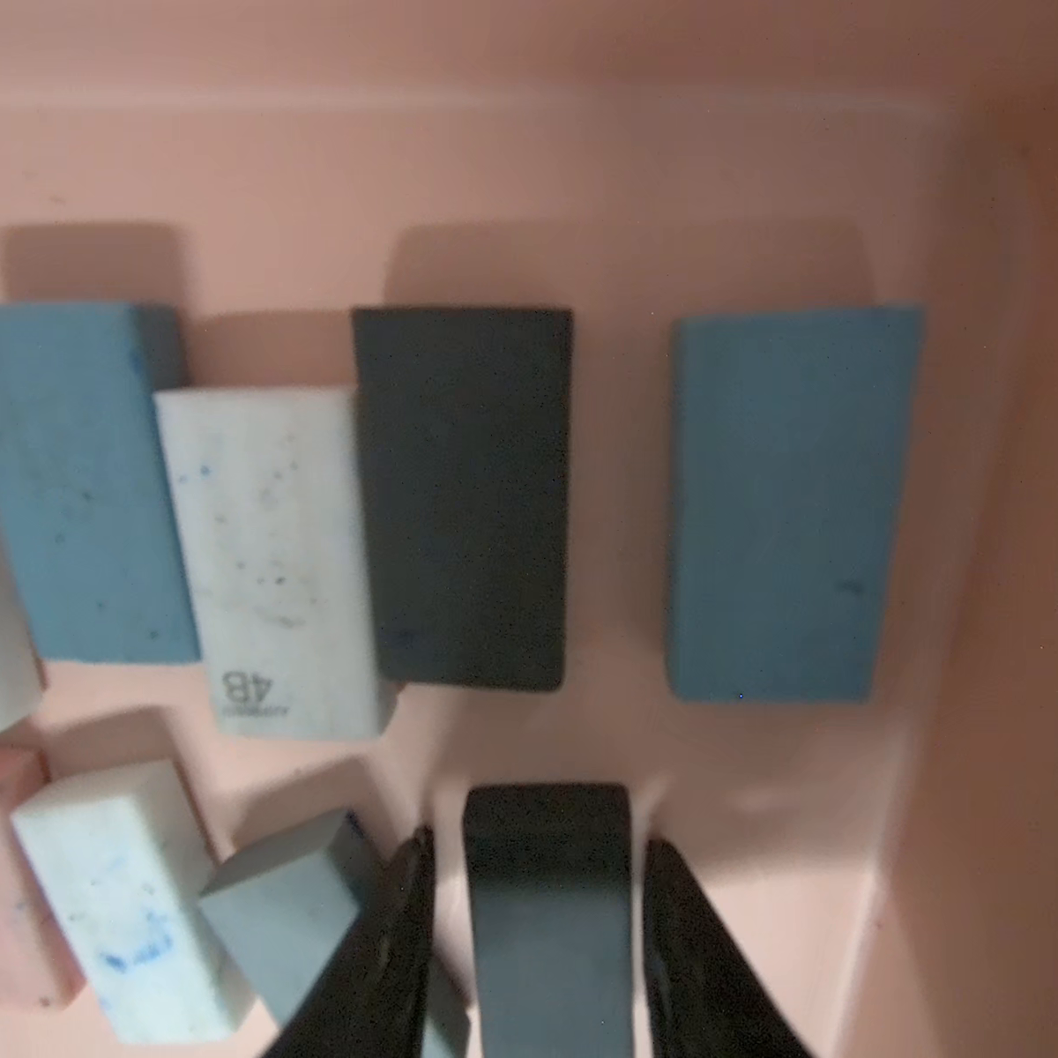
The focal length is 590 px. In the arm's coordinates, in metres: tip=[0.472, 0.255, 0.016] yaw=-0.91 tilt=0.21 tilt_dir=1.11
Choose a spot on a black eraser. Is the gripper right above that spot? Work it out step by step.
Black eraser: pixel (542, 917)
Where the gripper would land: (549, 868)
Error right in the picture ≈ 0.001 m
Error up in the picture ≈ 0.001 m
Picture right, in the arm's axes = (cos(yaw), sin(yaw)) = (cos(-0.91), sin(-0.91)) = (0.614, -0.790)
Picture up, in the arm's axes = (-sin(yaw), cos(yaw)) = (0.790, 0.614)
Move = error right × picture right + error up × picture up = 0.001 × (0.614, -0.790) + 0.001 × (0.790, 0.614) = (0.001, 0.000) m
Target = tip + move = (0.472, 0.255) + (0.001, 0.000) = (0.473, 0.255) m
Length of the move = √(0.001² + 0.000²) = 0.001 m
Lined up (within 0.02 m)? 0.001 < 0.02, so yes
